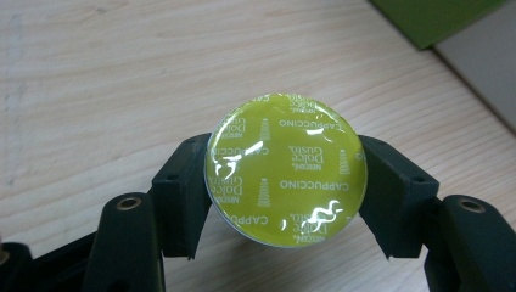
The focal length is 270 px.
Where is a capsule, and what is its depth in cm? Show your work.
Location: (286, 168)
Edge pixels: (206, 170), (366, 170)
Size in pixels = 366 - 206 = 160 px
Real size: about 4.8 cm
Distance = focal length * real size / size in pixels = 270 * 4.8 / 160 = 8.1 cm
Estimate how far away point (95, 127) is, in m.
0.16
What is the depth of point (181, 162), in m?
0.08
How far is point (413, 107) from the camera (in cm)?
18.2
